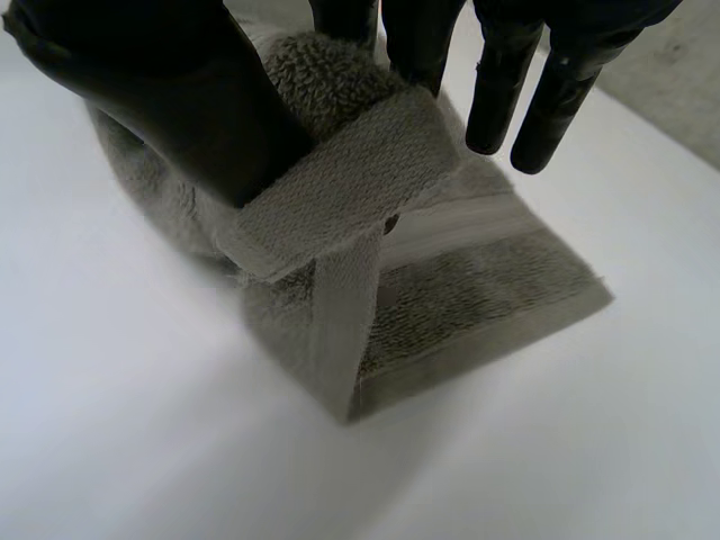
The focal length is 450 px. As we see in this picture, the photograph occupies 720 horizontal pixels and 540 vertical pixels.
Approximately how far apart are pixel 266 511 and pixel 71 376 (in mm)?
88

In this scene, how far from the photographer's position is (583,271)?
0.30 m

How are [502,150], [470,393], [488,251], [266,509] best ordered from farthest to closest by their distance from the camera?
[502,150] > [488,251] > [470,393] > [266,509]

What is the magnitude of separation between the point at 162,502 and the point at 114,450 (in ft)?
0.08

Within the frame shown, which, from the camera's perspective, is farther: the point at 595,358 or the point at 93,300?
the point at 595,358

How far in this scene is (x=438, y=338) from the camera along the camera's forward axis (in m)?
0.23

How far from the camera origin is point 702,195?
45.2cm

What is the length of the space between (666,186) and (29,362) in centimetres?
52.4

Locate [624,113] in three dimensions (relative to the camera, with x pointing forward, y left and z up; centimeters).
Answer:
(54.0, -33.1, 18.9)

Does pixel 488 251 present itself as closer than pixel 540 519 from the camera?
No

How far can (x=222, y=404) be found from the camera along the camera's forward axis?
0.17 metres

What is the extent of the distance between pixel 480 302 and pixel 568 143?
0.26 meters

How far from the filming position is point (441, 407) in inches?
7.98

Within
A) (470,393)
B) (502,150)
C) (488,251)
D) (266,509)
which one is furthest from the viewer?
(502,150)

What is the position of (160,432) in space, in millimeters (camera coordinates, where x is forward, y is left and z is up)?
(162, 72, -61)

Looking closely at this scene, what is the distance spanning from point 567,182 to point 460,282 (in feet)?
0.62

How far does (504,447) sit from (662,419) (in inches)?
4.32

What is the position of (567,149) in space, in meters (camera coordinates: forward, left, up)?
(0.421, -0.202, 0.112)

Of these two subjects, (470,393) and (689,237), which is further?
(689,237)

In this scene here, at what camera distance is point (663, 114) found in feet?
1.74

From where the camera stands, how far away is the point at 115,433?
0.517 ft

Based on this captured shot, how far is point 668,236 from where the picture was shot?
37.3 centimetres

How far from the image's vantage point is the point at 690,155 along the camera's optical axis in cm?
51.6
